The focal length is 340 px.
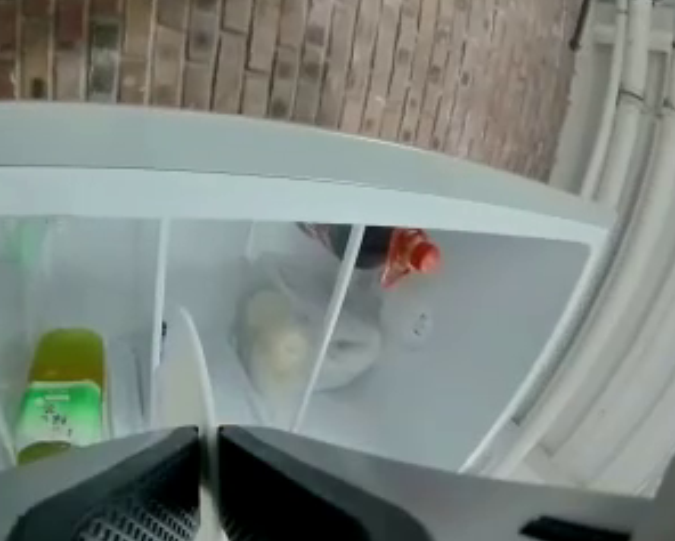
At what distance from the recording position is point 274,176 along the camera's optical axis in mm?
124

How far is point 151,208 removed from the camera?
104 millimetres

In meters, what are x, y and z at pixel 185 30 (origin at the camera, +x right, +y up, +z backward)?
(-0.237, 0.431, -0.490)

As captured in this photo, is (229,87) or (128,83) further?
(229,87)

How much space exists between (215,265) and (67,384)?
12.60 inches

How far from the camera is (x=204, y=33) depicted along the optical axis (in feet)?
1.68

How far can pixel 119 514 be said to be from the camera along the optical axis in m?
0.06

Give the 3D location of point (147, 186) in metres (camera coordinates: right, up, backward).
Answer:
(-0.060, 0.028, -0.098)

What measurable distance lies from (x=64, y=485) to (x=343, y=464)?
0.07m

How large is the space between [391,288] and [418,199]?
0.43 metres

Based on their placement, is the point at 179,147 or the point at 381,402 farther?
the point at 381,402

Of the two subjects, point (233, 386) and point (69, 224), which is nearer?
point (69, 224)

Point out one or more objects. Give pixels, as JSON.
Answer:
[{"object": "plate", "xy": [183, 364]}]

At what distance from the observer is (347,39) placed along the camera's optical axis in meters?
0.67

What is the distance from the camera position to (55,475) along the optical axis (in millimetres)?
55

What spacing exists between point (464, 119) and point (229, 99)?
0.68 m

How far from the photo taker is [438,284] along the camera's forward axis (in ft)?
1.75

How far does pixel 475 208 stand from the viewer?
205 mm
